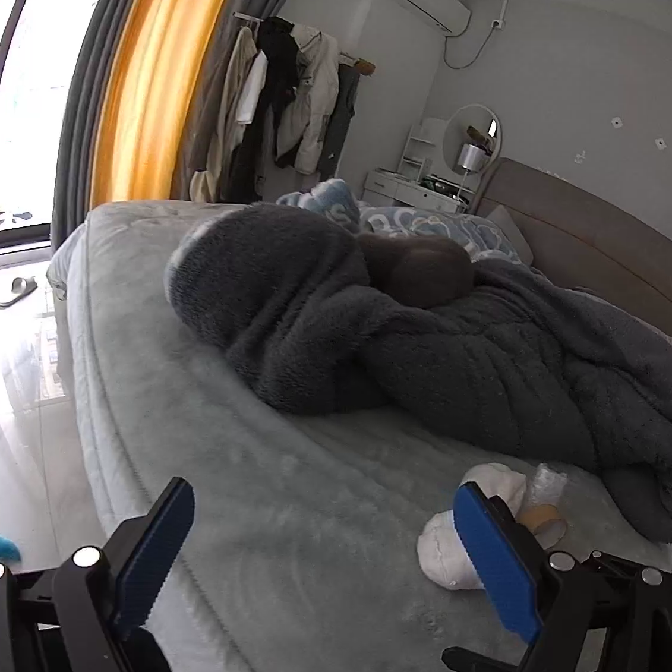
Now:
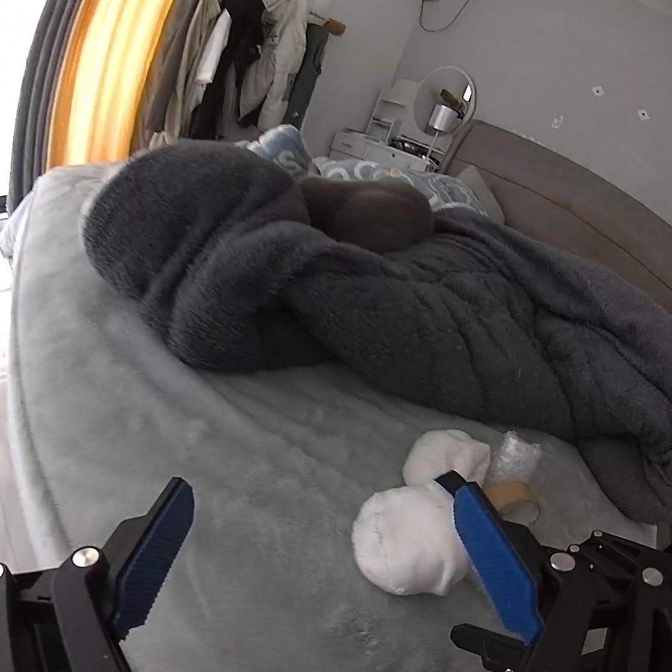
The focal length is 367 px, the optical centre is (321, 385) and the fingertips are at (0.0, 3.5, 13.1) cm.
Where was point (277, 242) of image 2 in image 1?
[358, 307]
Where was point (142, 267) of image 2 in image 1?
[231, 319]
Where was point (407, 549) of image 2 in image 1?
[457, 551]
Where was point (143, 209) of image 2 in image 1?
[233, 268]
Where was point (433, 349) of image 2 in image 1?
[478, 395]
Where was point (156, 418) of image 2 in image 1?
[254, 453]
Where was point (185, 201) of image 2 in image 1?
[271, 263]
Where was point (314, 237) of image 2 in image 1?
[386, 302]
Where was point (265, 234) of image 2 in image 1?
[346, 299]
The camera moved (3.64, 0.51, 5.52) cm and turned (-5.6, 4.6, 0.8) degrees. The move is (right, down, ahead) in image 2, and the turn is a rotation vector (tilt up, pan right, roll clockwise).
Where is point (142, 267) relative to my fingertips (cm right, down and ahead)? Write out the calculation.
Same point in image 1: (231, 319)
Lens distortion: too large to triangulate
Depth by eye ≈ 27.3 cm
Right of the camera ≈ -15.2 cm
Down from the camera ≈ -10.0 cm
From the fingertips = (right, down, depth) − fingertips = (-15.2, -10.0, 27.3) − (0.0, 3.5, 13.1) = (-15.2, -13.5, 14.2) cm
Would closing now pinch that exact spot? no
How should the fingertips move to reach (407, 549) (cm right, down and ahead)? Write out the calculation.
Same point in image 1: (457, 551)
Lens distortion: too large to triangulate
Depth by eye ≈ 16.3 cm
Right of the camera ≈ 4.2 cm
Down from the camera ≈ 8.0 cm
From the fingertips = (right, down, depth) − fingertips = (4.2, 8.0, 16.3) − (0.0, 3.5, 13.1) = (4.2, 4.5, 3.2) cm
Would closing now pinch that exact spot? no
